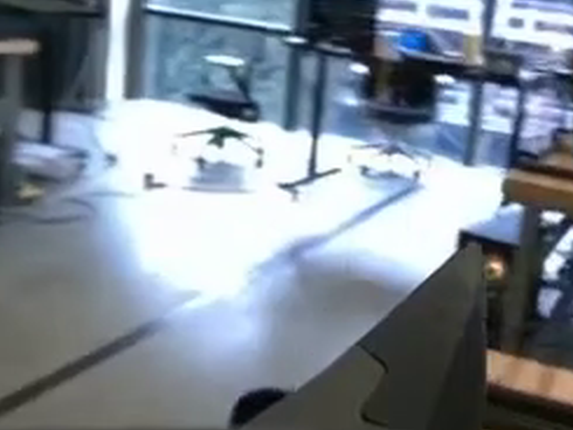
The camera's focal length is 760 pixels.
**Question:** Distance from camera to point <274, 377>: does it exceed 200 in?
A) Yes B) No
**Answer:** B)

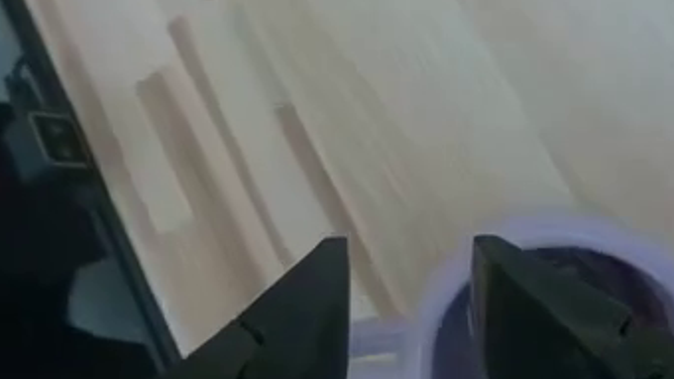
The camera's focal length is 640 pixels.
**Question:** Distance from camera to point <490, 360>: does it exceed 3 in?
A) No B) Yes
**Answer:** B)

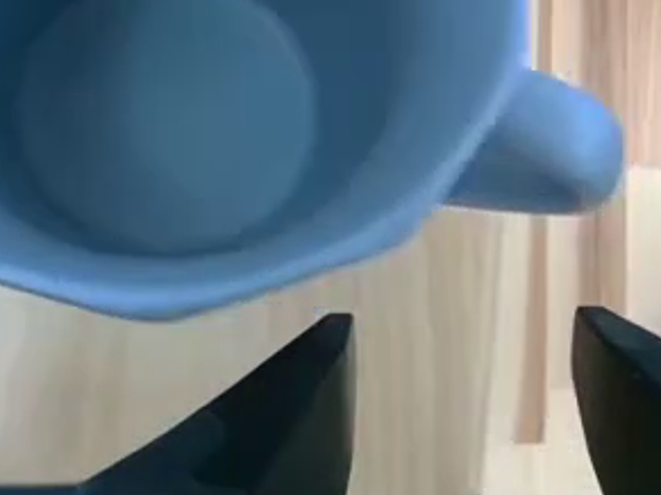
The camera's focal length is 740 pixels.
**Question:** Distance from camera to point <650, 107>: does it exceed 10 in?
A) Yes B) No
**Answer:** A)

